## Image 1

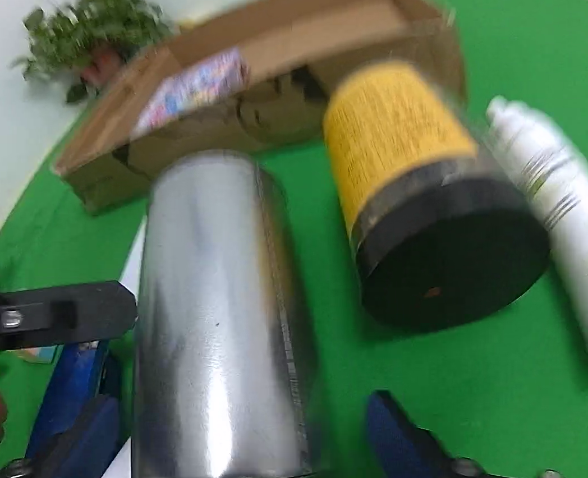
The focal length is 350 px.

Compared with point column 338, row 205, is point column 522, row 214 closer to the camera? yes
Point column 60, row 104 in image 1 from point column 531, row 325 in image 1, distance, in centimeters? around 121 cm
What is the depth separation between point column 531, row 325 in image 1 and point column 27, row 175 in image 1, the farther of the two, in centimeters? around 62 cm
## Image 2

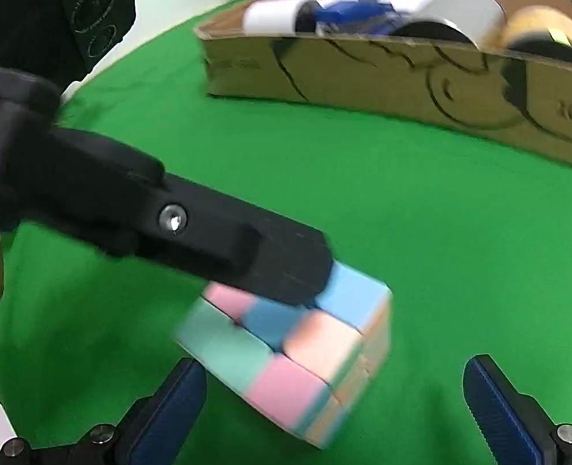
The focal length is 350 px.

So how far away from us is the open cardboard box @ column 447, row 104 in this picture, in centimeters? around 23 cm
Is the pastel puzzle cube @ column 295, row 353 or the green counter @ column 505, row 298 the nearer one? the pastel puzzle cube
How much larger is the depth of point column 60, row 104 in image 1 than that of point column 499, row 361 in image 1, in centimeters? around 72 cm
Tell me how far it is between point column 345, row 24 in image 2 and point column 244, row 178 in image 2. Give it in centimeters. around 15 cm
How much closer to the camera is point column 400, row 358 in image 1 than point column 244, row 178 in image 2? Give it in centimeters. 9 cm
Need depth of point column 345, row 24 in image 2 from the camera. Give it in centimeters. around 25 cm
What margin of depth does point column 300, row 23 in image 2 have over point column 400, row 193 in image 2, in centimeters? around 6 cm
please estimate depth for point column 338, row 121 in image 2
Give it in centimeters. around 27 cm
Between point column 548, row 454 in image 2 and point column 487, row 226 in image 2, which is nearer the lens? point column 548, row 454 in image 2
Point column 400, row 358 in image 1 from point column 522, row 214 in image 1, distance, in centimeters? around 10 cm
